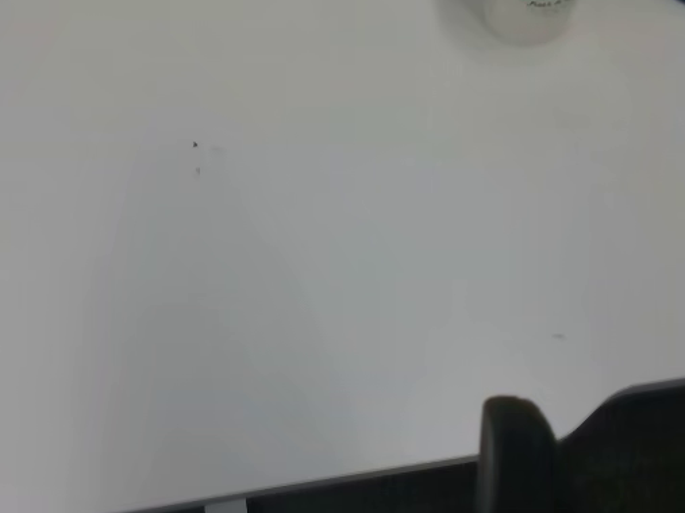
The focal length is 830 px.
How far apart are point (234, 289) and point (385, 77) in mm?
192

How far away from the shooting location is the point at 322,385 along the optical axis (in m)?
0.49

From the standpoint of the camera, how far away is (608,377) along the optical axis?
488 mm

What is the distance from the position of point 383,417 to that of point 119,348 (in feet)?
0.54

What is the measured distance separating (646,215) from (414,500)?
3.110 ft

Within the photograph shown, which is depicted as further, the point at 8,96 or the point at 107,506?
the point at 8,96

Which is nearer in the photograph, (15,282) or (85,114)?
(15,282)

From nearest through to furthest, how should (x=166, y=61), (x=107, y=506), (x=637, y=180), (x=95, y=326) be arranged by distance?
(x=107, y=506) → (x=95, y=326) → (x=637, y=180) → (x=166, y=61)

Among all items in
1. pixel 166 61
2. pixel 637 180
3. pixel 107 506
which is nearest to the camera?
pixel 107 506

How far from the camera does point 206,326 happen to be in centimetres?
50.8

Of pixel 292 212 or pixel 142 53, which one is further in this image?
pixel 142 53

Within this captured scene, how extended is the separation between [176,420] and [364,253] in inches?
6.10

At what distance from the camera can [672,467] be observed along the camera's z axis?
139.3 centimetres

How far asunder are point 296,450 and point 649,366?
21.3 centimetres

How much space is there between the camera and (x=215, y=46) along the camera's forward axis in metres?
0.60

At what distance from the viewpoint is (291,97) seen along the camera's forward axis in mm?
583

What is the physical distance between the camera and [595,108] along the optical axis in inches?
22.58

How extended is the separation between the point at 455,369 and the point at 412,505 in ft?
3.11

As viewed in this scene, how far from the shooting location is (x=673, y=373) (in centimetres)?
48.9

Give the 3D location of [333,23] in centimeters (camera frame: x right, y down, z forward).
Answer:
(-0.7, -17.1, 61.2)

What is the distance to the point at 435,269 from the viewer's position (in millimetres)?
522

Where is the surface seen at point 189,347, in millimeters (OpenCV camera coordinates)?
(-93, 56, 502)

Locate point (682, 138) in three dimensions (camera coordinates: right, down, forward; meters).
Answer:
(0.228, -0.079, 0.561)
